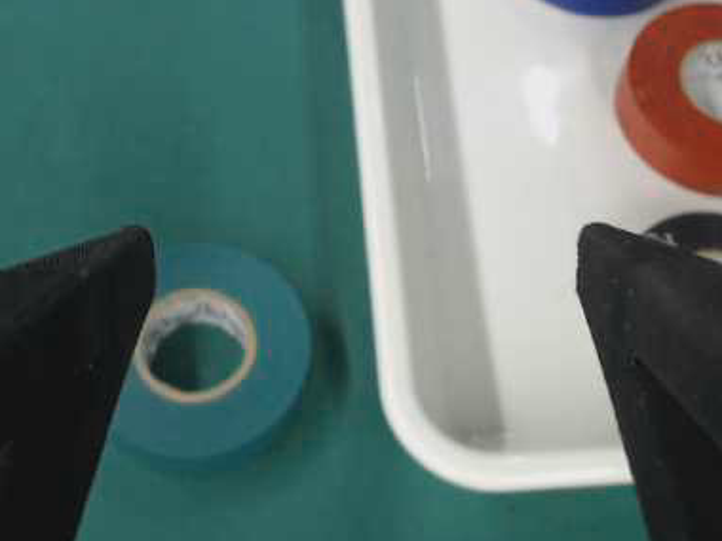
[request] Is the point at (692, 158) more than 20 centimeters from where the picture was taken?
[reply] Yes
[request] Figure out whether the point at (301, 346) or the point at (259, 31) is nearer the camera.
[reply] The point at (301, 346)
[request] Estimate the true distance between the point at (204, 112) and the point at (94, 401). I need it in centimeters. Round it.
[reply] 30 centimeters
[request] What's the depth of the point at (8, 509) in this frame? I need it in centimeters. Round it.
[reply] 12 centimeters
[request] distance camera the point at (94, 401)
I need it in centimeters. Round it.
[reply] 14 centimeters
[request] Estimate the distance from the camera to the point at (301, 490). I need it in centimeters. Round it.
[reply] 37 centimeters
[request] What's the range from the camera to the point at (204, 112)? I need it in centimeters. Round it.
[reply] 43 centimeters
